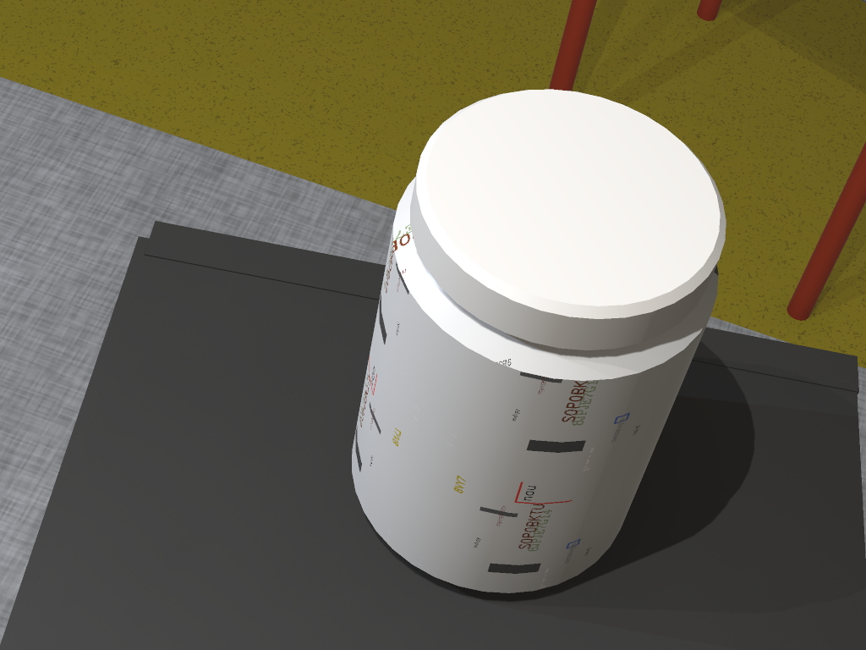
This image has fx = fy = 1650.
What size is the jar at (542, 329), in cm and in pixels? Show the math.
Real span ≈ 13.5 cm
Endpoints: (494, 592), (585, 94)
Span in the image = √((585 − 494)² + (592 − 94)²) = 506 px
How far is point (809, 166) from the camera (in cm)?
212.5
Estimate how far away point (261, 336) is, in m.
0.497
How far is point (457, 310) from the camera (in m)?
0.377
